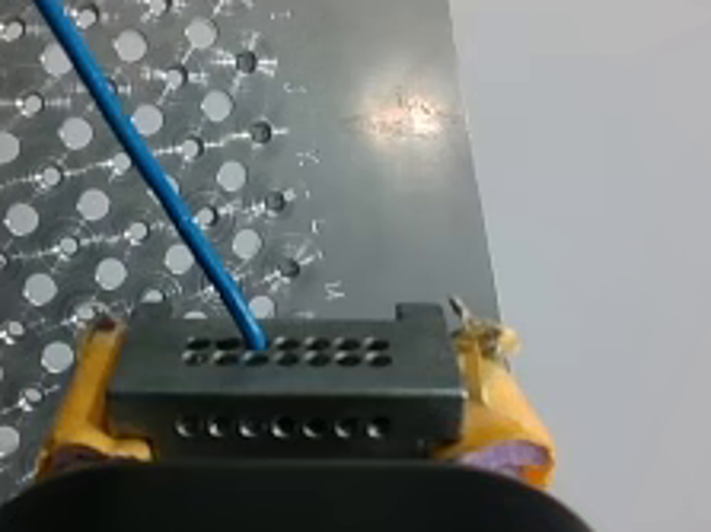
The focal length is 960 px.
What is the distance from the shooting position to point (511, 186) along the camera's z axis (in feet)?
1.08

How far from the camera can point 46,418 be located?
0.27 meters

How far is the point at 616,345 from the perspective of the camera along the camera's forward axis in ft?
1.14

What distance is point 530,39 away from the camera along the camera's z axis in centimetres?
32.9

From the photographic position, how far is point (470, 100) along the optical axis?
321 mm

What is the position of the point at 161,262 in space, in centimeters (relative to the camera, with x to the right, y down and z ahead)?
(-5.7, -0.1, 27.7)

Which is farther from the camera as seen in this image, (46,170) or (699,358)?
(699,358)

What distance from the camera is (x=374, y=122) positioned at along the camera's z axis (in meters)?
0.30

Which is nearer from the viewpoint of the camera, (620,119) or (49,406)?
(49,406)

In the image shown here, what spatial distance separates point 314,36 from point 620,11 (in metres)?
0.11

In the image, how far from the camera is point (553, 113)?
0.33 metres

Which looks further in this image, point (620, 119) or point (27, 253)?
point (620, 119)

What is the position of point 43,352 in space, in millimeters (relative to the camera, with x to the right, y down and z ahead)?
(-89, 25, 269)

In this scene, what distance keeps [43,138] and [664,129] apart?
8.25 inches

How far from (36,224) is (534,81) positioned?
0.17m

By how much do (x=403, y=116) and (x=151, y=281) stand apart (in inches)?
3.79

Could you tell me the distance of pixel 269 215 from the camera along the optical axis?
0.29 m
